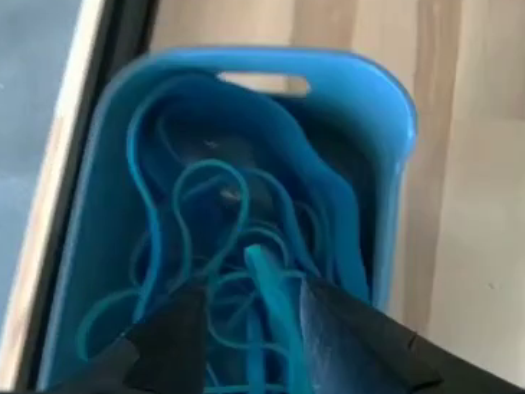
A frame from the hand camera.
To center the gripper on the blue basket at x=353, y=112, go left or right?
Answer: Right
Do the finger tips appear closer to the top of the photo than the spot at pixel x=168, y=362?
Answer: Yes
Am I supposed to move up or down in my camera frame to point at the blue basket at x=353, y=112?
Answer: Up
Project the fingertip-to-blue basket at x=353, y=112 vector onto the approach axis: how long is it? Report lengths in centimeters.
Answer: 6.4 cm
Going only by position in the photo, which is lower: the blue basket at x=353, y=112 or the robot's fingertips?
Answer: The robot's fingertips
